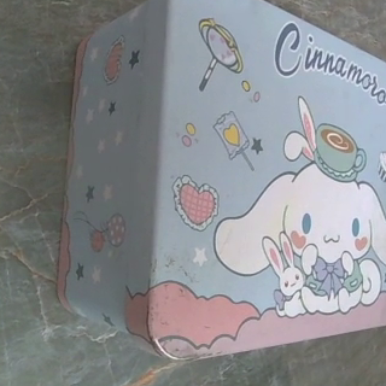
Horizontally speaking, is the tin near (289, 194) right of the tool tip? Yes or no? Yes.
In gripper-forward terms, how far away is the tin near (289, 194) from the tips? Approximately 0.094 m.
